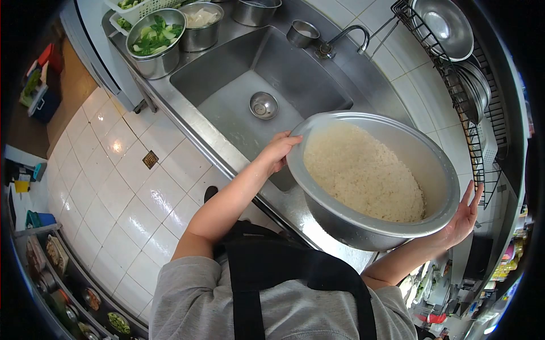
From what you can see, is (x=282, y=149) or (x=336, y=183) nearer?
(x=282, y=149)

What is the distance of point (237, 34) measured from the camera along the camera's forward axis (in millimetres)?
505

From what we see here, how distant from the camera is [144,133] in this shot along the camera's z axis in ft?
3.315

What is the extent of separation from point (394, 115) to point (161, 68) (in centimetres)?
90.7

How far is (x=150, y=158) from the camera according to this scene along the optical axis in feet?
3.375

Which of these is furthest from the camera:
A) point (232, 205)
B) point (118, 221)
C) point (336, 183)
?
point (118, 221)

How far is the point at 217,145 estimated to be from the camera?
42.8 cm

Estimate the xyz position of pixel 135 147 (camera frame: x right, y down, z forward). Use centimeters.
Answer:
(-101.3, -21.8, 97.5)

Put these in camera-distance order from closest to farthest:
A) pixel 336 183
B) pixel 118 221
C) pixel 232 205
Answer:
pixel 232 205 < pixel 336 183 < pixel 118 221

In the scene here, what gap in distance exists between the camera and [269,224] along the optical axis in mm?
1294

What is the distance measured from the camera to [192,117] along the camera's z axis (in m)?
0.408

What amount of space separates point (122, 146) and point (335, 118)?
1.393 meters

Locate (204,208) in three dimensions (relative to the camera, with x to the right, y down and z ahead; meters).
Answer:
(-0.124, 0.057, 0.298)

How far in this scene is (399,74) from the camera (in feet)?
1.553

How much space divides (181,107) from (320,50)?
58.0cm

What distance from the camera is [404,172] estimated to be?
1.350 feet

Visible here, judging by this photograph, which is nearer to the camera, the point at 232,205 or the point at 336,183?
the point at 232,205

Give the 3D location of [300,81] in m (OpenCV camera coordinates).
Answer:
(0.133, -0.452, 0.732)

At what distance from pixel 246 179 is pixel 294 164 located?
0.093 metres

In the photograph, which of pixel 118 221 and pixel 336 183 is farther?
pixel 118 221

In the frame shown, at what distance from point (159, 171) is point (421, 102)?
1568 millimetres

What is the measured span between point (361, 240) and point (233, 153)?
1.182 feet

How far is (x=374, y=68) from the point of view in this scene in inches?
20.87
